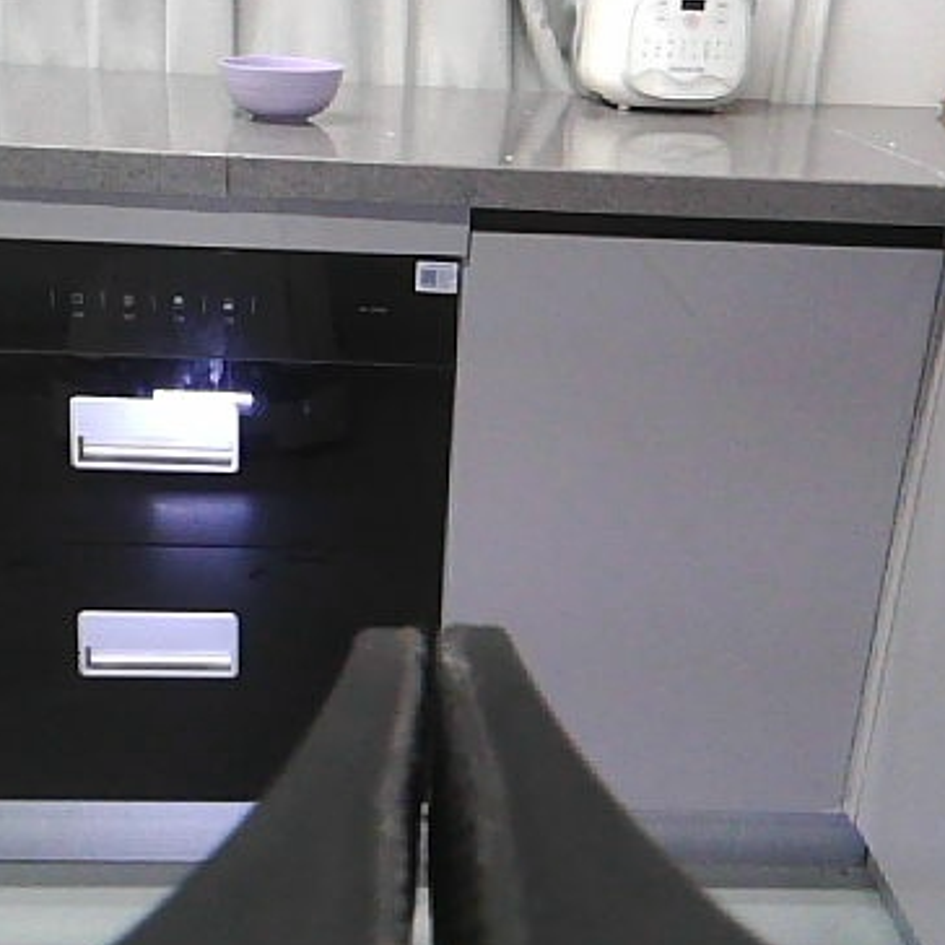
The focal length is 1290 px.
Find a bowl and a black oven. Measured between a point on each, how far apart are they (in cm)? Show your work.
Bowl: pixel (276, 89), depth ≈ 133.0 cm
Black oven: pixel (151, 468), depth ≈ 128.7 cm
Difference across the image ≈ 40.8 cm
Depth difference = 133.0 - 128.7 = 4.3 cm
Straight-line distance = √(difference across the image² + depth difference²) = √(40.8² + 4.3²) = 41.0 cm
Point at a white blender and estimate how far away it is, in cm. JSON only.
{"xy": [663, 37], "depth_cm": 156.1}
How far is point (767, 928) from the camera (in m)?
1.44
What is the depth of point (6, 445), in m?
1.27
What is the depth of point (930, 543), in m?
1.27
